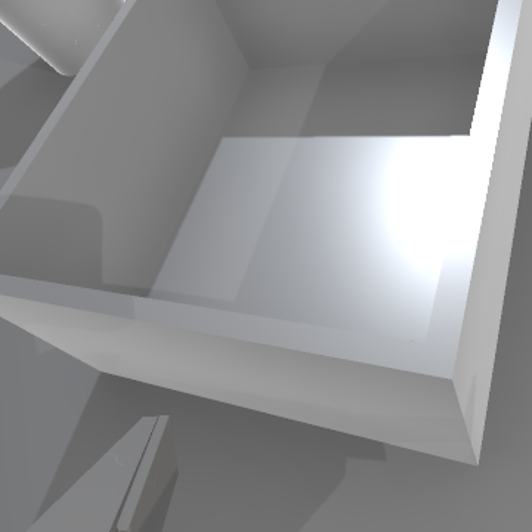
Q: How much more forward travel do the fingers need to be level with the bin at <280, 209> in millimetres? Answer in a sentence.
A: Only counting the approach direction, the bin is forward of the fingertip plane by 135 mm.
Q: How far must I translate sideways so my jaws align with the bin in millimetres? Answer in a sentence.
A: The left/right gap between the gripper fingers and the bin measures 19 mm to the left.
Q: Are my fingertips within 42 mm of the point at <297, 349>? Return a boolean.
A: True
